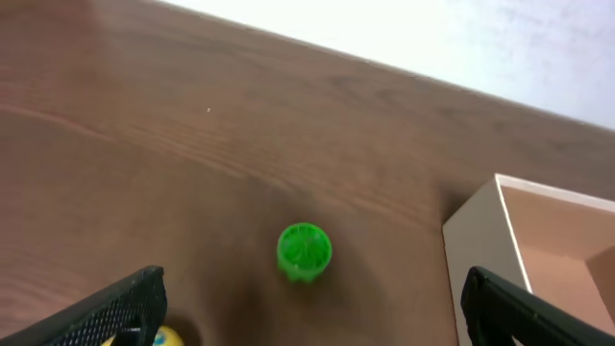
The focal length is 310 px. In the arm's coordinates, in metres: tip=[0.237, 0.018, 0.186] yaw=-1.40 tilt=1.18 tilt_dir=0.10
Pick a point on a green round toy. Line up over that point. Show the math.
Green round toy: at (304, 243)
Going straight down, the gripper lands: below the image
Error right in the image ≈ 0.028 m
Error up in the image ≈ 0.108 m
Image right, in the arm's axes = (cos(yaw), sin(yaw)) = (cos(-1.40), sin(-1.40)) = (0.170, -0.985)
Image up, in the arm's axes = (-sin(yaw), cos(yaw)) = (0.985, 0.170)
Move = error right × image right + error up × image up = 0.028 × (0.170, -0.985) + 0.108 × (0.985, 0.170) = (0.111, -0.009) m
Target = tip + move = (0.237, 0.018) + (0.111, -0.009) = (0.348, 0.009) m
Length of the move = √(0.111² + (-0.009)²) = 0.111 m
Lined up before the move (within 0.02 m)? 0.111 ≥ 0.02, so no
